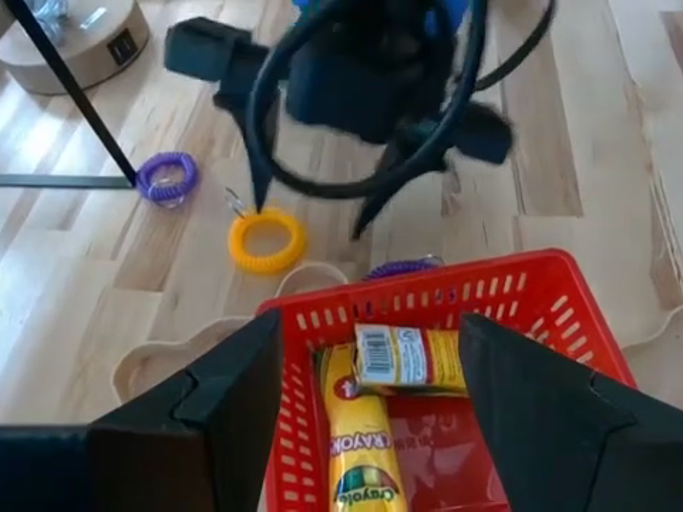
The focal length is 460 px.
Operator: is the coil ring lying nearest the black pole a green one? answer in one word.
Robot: purple
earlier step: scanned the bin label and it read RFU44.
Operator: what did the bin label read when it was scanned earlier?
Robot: the bin label read RFU44.
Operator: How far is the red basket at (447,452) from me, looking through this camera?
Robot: Looks like 227 millimeters.
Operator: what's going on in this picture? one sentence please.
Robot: a robot's grippers are over a wooden table with a red plastic basket holding yellow crayon packaging, and some purple and orange coil rings lie nearby.
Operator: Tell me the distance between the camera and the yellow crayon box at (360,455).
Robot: Estimated at 194 millimeters.
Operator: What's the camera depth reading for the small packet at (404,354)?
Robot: The depth is 218 millimeters.
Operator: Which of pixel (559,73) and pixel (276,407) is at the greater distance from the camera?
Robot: It would be pixel (559,73).
